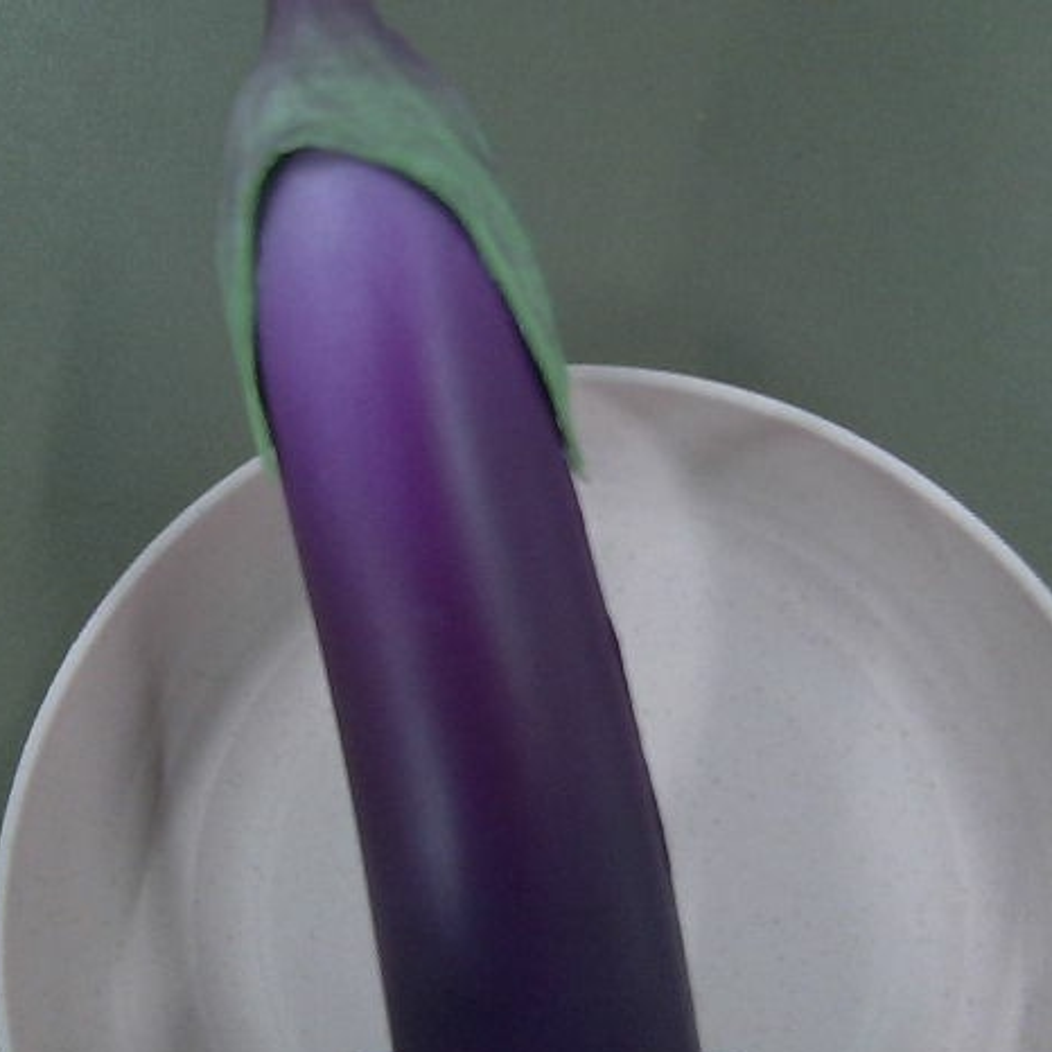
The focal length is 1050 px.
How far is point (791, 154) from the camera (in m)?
0.203
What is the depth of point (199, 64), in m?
0.216
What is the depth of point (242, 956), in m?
0.204
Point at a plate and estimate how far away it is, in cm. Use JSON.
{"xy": [928, 770], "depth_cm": 19.1}
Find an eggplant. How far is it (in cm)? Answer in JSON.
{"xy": [457, 680], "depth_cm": 11.5}
